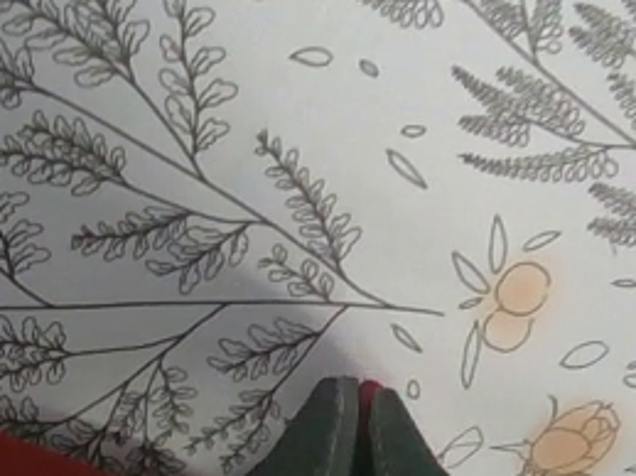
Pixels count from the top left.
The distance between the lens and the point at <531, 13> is 5.8 in.
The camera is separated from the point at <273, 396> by 6.4 in.
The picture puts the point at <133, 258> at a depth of 5.7 in.
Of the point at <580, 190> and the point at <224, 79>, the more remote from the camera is the point at <580, 190>.
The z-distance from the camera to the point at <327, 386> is 5.6 in.
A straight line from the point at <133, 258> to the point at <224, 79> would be 1.2 in long.
